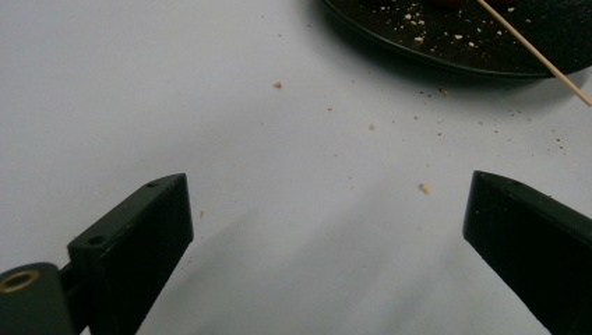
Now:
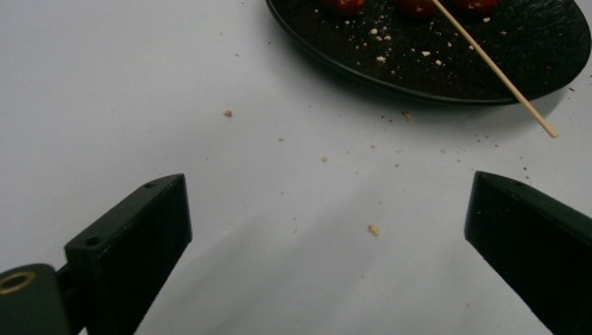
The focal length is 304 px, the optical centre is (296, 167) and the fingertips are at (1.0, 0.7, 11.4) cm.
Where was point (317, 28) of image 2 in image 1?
[357, 11]
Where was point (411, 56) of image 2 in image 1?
[445, 39]
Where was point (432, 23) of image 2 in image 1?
[460, 11]
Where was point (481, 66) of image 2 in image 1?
[511, 48]
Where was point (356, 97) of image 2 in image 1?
[395, 74]
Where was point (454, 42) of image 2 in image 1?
[483, 28]
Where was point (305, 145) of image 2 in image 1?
[352, 115]
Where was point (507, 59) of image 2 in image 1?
[535, 43]
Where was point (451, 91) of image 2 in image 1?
[488, 66]
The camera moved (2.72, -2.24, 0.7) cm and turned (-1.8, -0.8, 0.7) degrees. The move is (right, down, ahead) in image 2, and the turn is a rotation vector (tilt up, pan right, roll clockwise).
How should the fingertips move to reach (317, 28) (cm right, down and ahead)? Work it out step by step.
Same point in image 1: (357, 11)
Lens distortion: small
Corrected for the turn = (357, 11) rotated by (1.8, 0.8, -0.7) degrees = (360, -3)
Disparity in x = 360 - 317 = 43 px
Pixels from centre = 360 - 296 = 64 px
Depth = (focal length * move right - pixels from centre * move ahead) / disparity = (304 * 2.72 - 64 * 0.7) / 43 = (826.88 - 44.8) / 43 = 782.08 / 43 = 18.2 cm
Right of the camera = (x - centre x) * depth / focal length = (317 - 296) * 18.2 / 304 = 1.3 cm
Down from the camera = (y - centre y) * depth / focal length = (28 - 167) * 18.2 / 304 = -8.3 cm
From the fingertips = (right, down, depth) - fingertips = (1.3, -8.3, 18.2) - (1.0, 0.7, 11.4) = (0.3, -9.0, 6.8) cm
Would the fingertips close on that exact spot? no
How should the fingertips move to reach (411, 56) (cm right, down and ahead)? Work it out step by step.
Same point in image 1: (445, 39)
Lens distortion: small
Corrected for the turn = (445, 39) rotated by (1.8, 0.8, -0.7) degrees = (451, 25)
Disparity in x = 451 - 411 = 40 px
Pixels from centre = 451 - 296 = 155 px
Depth = (focal length * move right - pixels from centre * move ahead) / disparity = (304 * 2.72 - 155 * 0.7) / 40 = (826.88 - 108.5) / 40 = 718.38 / 40 = 18.0 cm
Right of the camera = (x - centre x) * depth / focal length = (411 - 296) * 18.0 / 304 = 6.8 cm
Down from the camera = (y - centre y) * depth / focal length = (56 - 167) * 18.0 / 304 = -6.6 cm
From the fingertips = (right, down, depth) - fingertips = (6.8, -6.6, 18.0) - (1.0, 0.7, 11.4) = (5.8, -7.3, 6.6) cm
Would the fingertips close on that exact spot? no
